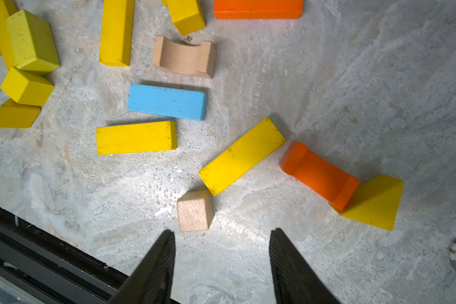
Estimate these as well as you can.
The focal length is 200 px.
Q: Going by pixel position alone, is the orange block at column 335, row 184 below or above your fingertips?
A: above
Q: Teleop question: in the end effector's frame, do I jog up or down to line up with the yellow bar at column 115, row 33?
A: up
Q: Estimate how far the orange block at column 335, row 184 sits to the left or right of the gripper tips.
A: right 11 cm
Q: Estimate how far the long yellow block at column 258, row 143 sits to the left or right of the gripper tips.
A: right 4 cm
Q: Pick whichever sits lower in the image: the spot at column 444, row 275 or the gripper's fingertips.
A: the spot at column 444, row 275
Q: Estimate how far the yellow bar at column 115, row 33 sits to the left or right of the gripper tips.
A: left 12 cm
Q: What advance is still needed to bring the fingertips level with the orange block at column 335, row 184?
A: approx. 8 cm
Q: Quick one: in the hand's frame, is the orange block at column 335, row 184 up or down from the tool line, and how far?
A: down 3 cm
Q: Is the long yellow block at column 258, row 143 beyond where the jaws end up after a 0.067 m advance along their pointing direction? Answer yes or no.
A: yes
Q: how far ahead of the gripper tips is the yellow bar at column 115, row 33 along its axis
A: approx. 18 cm
